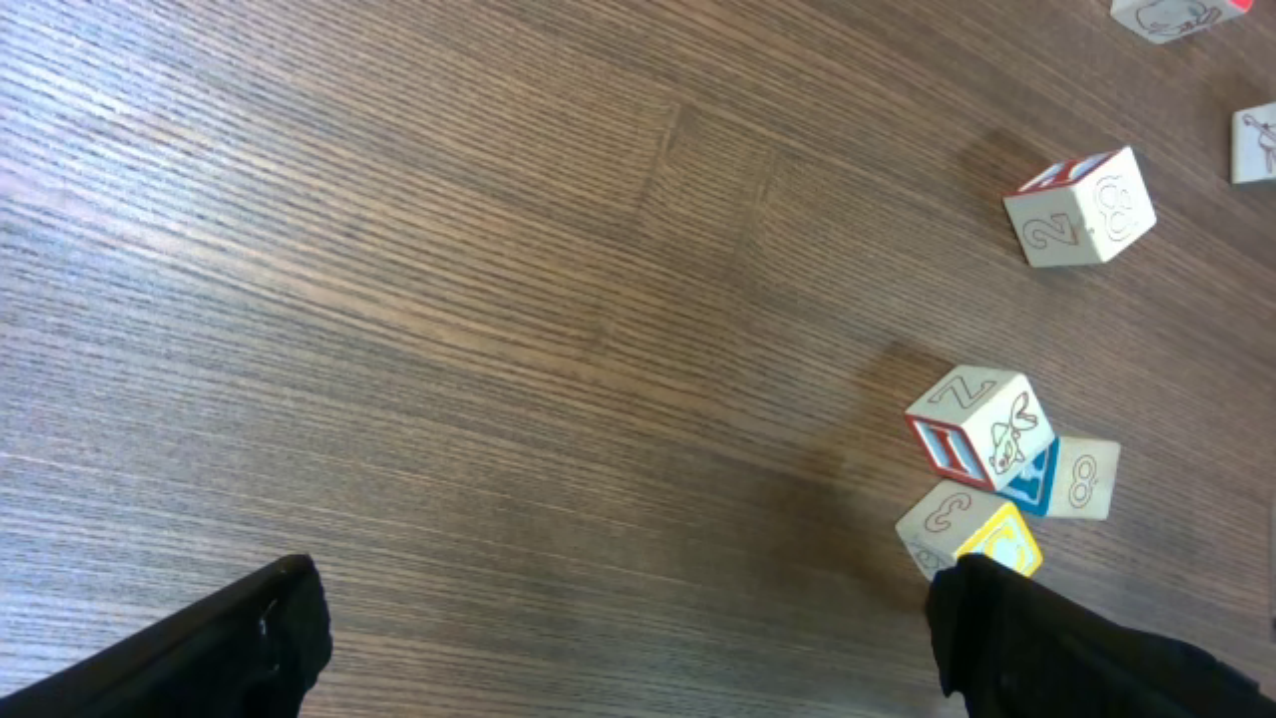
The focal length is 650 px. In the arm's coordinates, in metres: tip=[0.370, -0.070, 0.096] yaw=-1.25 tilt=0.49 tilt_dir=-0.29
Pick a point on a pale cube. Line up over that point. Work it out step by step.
Pale cube: at (1247, 146)
Going straight down, the gripper lands at: (534, 450)
Gap right in the image ≈ 0.297 m
Gap up in the image ≈ 0.115 m
Image right, in the arm's axes = (cos(yaw), sin(yaw)) = (cos(-1.25), sin(-1.25)) = (0.315, -0.949)
Image up, in the arm's axes = (-sin(yaw), cos(yaw)) = (0.949, 0.315)
Move = gap right × image right + gap up × image up = 0.297 × (0.315, -0.949) + 0.115 × (0.949, 0.315) = (0.203, -0.246) m
Target = tip + move = (0.370, -0.070) + (0.203, -0.246) = (0.573, -0.316) m
Length of the move = √(0.203² + (-0.246)²) = 0.319 m
Lined up before the move (within 0.02 m)? 0.319 ≥ 0.02, so no
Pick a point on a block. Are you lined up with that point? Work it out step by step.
Block: at (977, 417)
Going straight down, the gripper lands at: (534, 450)
Gap right in the image ≈ 0.141 m
Gap up in the image ≈ 0.009 m
Image right, in the arm's axes = (cos(yaw), sin(yaw)) = (cos(-1.25), sin(-1.25)) = (0.315, -0.949)
Image up, in the arm's axes = (-sin(yaw), cos(yaw)) = (0.949, 0.315)
Move = gap right × image right + gap up × image up = 0.141 × (0.315, -0.949) + 0.009 × (0.949, 0.315) = (0.053, -0.131) m
Target = tip + move = (0.370, -0.070) + (0.053, -0.131) = (0.423, -0.201) m
Length of the move = √(0.053² + (-0.131)²) = 0.141 m
Lined up (within 0.02 m)? 0.141 ≥ 0.02, so no
